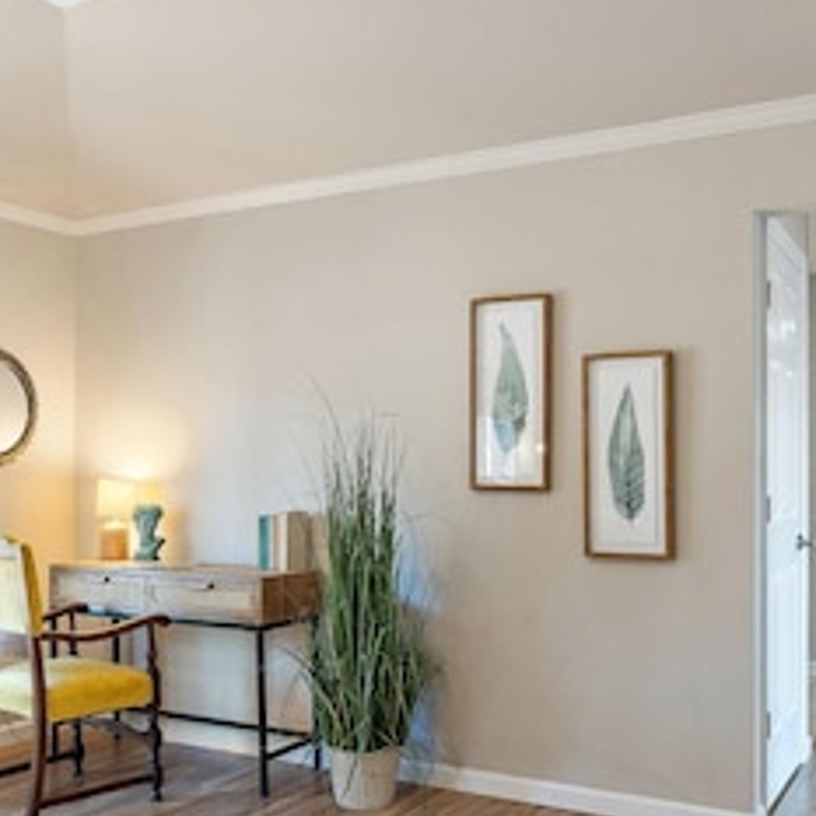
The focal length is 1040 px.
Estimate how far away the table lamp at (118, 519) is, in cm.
477.3
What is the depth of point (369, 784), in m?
3.939
